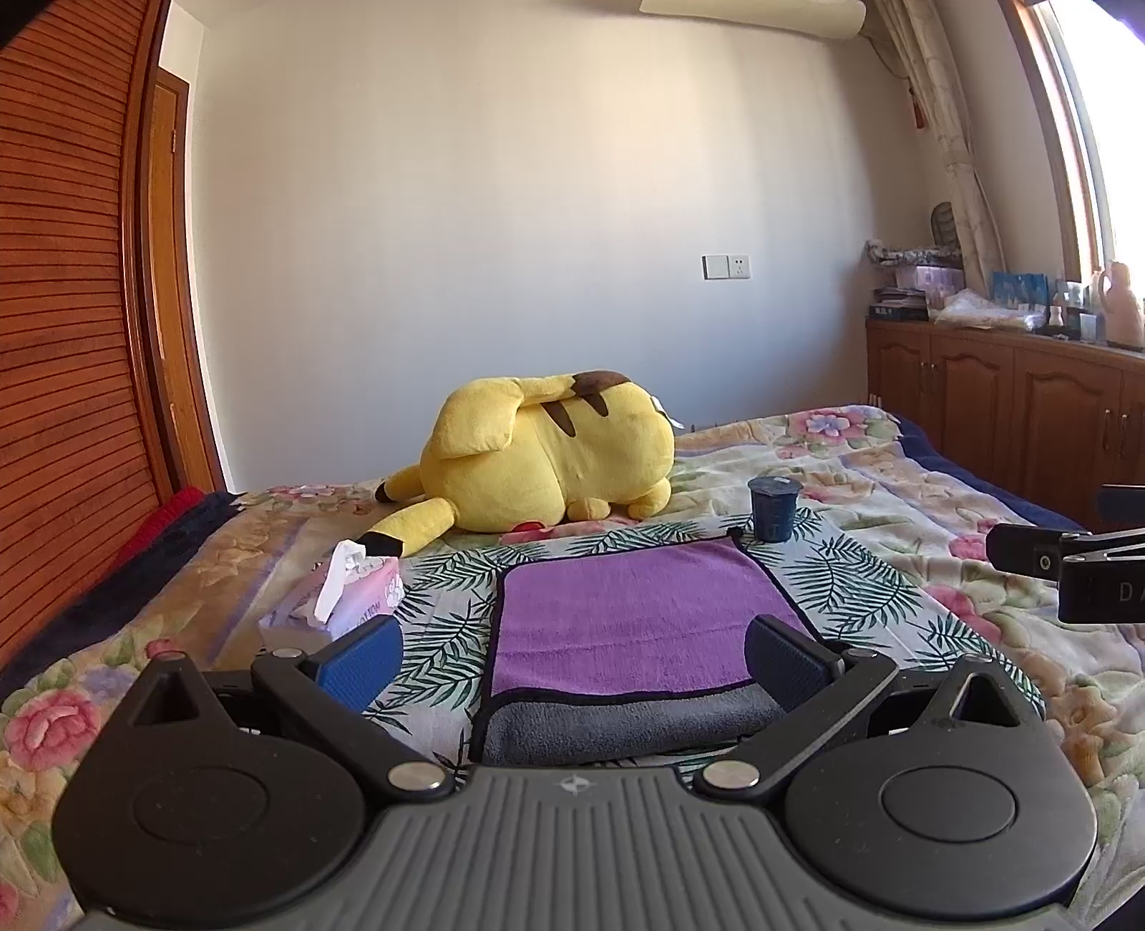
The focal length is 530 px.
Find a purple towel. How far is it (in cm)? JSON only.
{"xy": [617, 634], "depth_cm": 46.1}
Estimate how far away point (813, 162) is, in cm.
155.4
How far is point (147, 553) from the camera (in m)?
0.62
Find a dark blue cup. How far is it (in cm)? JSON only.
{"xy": [773, 493], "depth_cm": 59.3}
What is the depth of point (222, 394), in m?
1.63
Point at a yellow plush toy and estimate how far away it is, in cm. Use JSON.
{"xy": [514, 450], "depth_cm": 74.4}
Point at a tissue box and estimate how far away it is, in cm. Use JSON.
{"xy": [371, 596], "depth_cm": 48.4}
